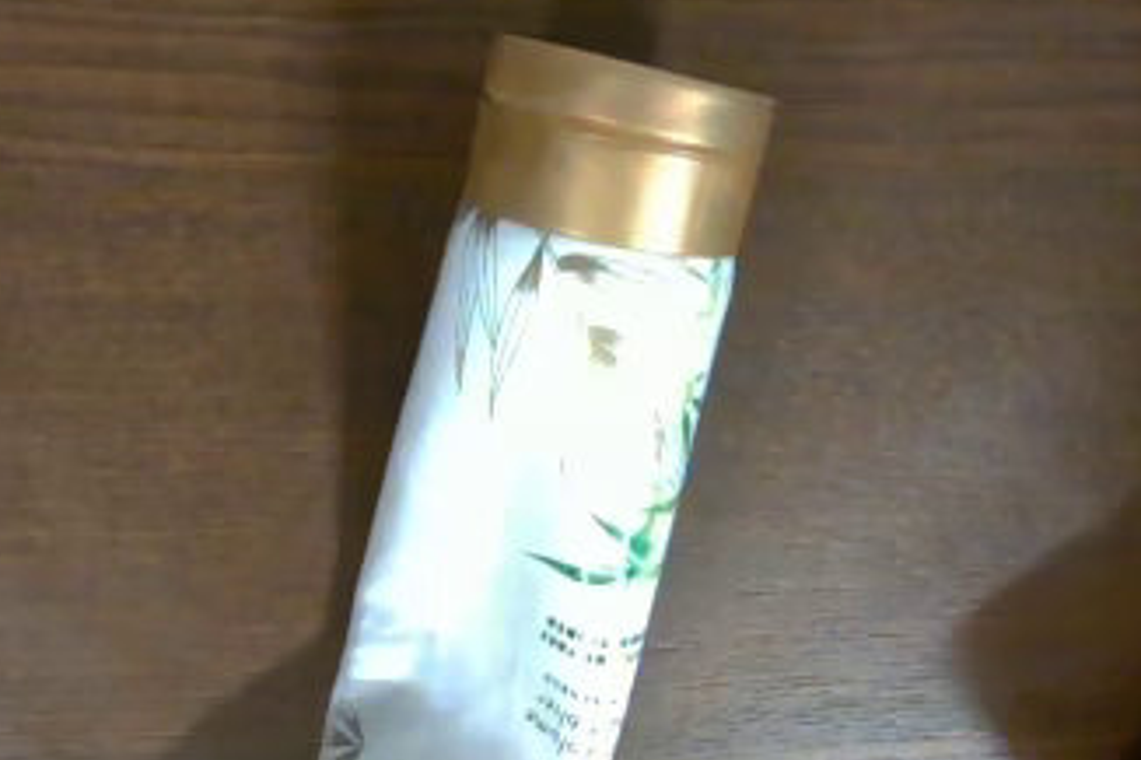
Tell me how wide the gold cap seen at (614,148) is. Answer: The physical width of the gold cap seen at (614,148) comes out to 2.5 cm.
